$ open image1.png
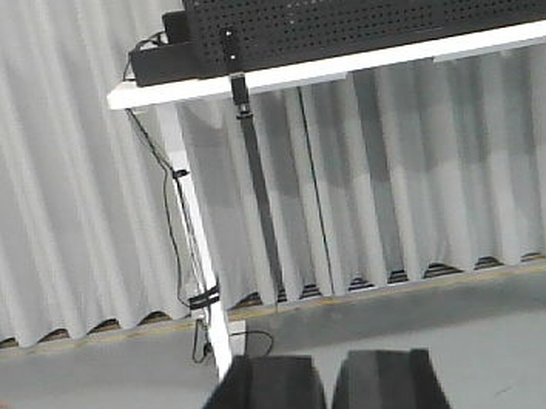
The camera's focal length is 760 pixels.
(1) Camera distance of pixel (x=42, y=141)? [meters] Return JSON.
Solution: {"answer_m": 2.28}
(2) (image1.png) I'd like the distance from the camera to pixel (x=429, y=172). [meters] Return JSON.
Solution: {"answer_m": 2.30}
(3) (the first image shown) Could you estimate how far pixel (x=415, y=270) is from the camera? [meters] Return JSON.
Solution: {"answer_m": 2.34}
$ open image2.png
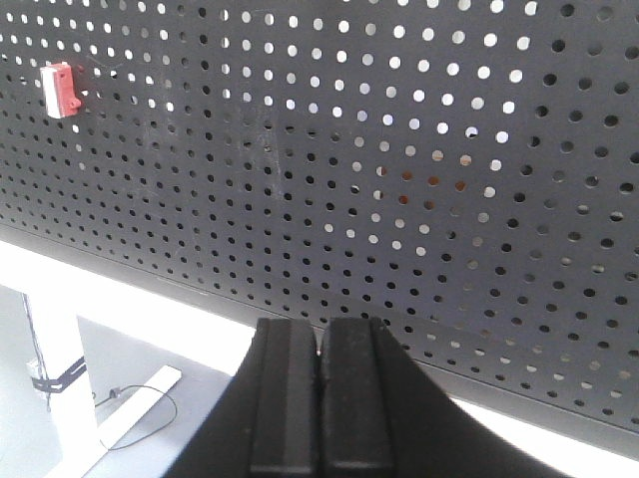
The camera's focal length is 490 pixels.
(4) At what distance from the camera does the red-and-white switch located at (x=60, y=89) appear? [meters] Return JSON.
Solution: {"answer_m": 0.36}
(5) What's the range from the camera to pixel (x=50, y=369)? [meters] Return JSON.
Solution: {"answer_m": 1.02}
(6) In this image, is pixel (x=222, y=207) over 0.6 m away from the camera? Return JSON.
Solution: {"answer": false}
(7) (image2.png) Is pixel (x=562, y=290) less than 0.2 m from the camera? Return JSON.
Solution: {"answer": false}
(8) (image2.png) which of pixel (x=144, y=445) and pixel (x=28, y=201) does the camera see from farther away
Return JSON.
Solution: {"answer": "pixel (x=144, y=445)"}
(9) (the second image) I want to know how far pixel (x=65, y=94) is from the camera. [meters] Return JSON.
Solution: {"answer_m": 0.37}
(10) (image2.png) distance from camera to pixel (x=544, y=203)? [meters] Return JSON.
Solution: {"answer_m": 0.27}
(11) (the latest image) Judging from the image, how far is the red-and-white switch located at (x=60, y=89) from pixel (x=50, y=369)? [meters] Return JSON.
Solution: {"answer_m": 0.85}
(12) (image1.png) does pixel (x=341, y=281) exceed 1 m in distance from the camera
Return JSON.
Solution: {"answer": true}
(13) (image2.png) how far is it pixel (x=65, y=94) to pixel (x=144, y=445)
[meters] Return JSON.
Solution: {"answer_m": 1.14}
